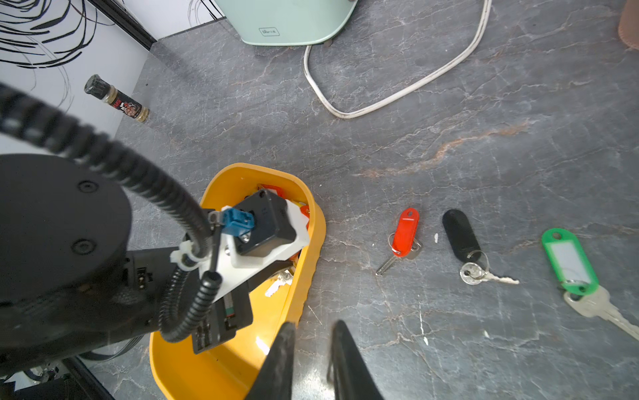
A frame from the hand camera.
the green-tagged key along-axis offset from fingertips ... 79 mm
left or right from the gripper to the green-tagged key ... right
